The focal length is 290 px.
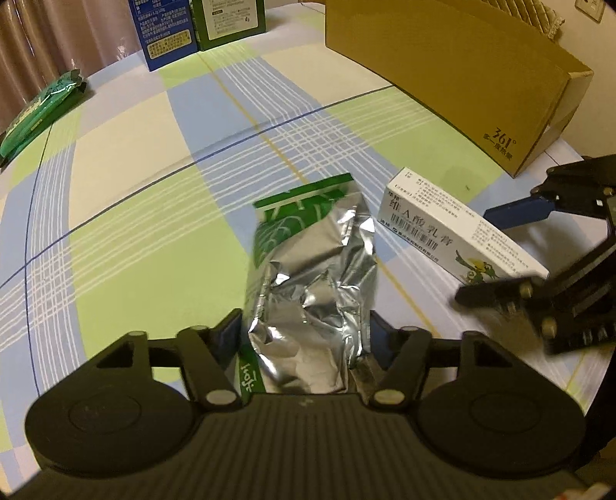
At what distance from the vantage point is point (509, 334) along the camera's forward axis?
15.8 centimetres

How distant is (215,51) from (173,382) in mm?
470

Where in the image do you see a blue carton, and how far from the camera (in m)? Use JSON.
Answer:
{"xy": [163, 27], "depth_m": 0.309}

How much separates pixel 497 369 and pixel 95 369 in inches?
4.39

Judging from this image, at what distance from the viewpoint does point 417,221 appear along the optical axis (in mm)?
176

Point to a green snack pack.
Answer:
[38,107]

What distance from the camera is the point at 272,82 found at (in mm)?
312

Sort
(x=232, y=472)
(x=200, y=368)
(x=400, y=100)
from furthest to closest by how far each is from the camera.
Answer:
1. (x=400, y=100)
2. (x=200, y=368)
3. (x=232, y=472)

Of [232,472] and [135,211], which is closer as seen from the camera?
[232,472]

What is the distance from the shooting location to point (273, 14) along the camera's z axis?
18.94 inches

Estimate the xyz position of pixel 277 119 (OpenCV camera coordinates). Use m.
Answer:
(-0.029, -0.129, 0.272)

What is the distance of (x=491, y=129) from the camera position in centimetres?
22.5

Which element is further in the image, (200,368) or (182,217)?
(182,217)

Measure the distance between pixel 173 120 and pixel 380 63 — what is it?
263mm

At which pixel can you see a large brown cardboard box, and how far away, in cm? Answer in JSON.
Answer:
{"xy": [443, 65], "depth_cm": 22.9}

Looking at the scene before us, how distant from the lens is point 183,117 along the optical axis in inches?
11.09

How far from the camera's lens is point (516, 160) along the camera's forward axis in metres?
0.217

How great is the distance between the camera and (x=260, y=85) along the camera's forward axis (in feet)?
1.012

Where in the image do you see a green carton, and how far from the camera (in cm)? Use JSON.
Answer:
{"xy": [231, 17], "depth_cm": 35.3}

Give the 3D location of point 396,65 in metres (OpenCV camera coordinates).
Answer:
(0.109, -0.219, 0.286)

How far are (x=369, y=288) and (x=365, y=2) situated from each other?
0.339 metres
